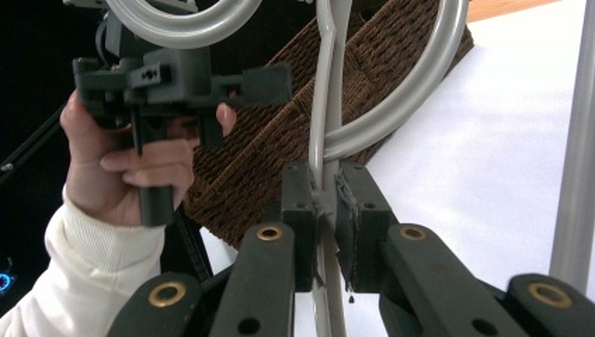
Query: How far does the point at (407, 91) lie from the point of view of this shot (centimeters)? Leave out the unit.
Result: 9
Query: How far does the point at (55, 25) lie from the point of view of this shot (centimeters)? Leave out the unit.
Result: 80
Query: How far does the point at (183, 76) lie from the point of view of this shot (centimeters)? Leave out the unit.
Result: 16
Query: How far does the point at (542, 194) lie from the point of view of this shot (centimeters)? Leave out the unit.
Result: 21
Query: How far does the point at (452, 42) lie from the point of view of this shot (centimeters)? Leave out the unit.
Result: 9
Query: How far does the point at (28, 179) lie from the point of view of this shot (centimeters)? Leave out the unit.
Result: 85
